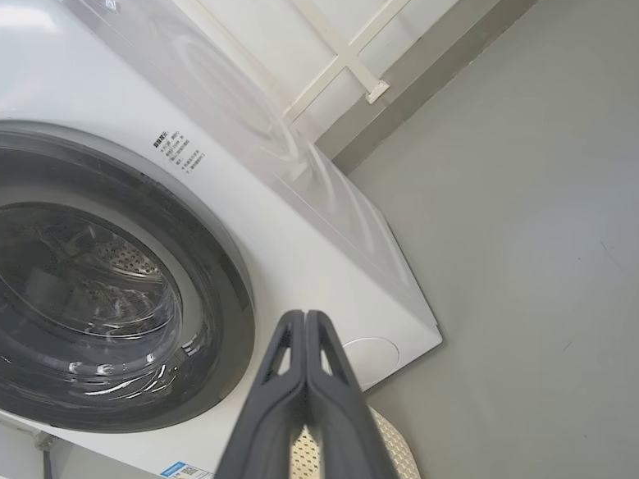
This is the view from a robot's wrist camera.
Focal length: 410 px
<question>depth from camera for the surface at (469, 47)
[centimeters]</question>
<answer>around 109.7 cm</answer>
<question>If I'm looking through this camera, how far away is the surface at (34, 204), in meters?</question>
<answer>around 0.401 m</answer>
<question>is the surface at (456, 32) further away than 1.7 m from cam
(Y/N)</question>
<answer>N</answer>
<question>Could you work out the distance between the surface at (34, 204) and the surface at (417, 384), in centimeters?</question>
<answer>around 54.0 cm</answer>
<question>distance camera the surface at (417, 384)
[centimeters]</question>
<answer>around 59.0 cm</answer>
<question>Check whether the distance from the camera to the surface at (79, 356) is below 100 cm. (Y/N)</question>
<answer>Y</answer>
